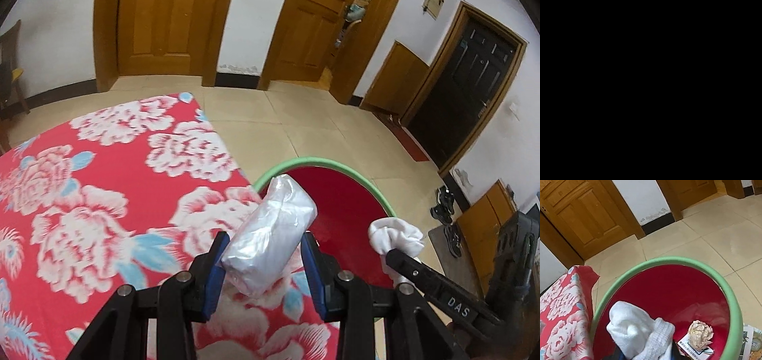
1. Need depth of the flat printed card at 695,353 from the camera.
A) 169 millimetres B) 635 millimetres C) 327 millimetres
C)
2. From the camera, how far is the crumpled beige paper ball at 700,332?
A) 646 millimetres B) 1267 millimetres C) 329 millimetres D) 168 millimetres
C)
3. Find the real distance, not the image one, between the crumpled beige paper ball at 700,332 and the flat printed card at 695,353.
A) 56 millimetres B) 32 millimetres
A)
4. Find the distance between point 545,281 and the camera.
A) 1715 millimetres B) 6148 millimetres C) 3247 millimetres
A)
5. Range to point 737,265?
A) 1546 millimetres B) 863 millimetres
B)
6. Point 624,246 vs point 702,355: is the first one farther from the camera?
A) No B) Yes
B)
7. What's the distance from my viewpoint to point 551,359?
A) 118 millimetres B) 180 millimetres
B)
